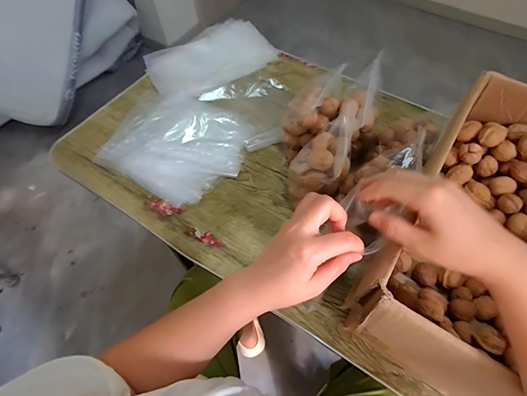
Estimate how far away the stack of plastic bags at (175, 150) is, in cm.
65.2
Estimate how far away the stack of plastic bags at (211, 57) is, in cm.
76.2
